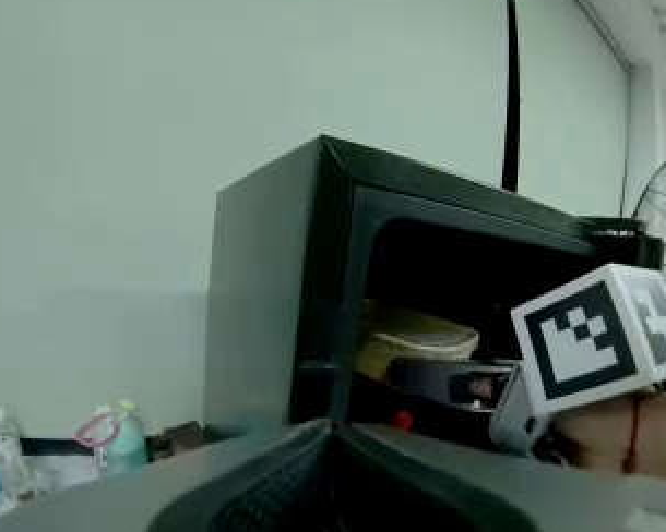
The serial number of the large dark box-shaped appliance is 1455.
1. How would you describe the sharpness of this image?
The image is somewhat soft and lacks fine detail.
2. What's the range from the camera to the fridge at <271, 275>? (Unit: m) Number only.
0.188
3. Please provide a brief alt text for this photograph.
Hand reaching into an open dark appliance
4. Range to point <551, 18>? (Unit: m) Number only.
1.241
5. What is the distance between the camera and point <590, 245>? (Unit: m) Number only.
0.297
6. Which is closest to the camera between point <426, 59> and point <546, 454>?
point <546, 454>
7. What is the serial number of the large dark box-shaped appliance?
The serial number of the appliance is 1455.
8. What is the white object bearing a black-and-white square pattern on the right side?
It is a cube displaying fiducial markers.
